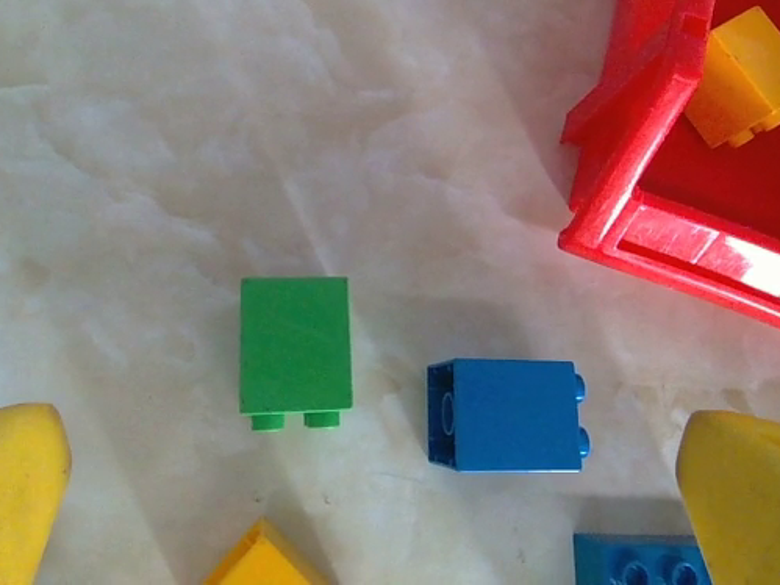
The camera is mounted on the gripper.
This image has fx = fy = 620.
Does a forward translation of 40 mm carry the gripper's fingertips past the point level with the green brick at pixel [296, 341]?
nope

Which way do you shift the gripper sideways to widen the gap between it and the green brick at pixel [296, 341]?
right

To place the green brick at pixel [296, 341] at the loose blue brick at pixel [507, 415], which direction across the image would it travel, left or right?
right

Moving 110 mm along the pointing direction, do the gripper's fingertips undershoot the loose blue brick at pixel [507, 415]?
nope

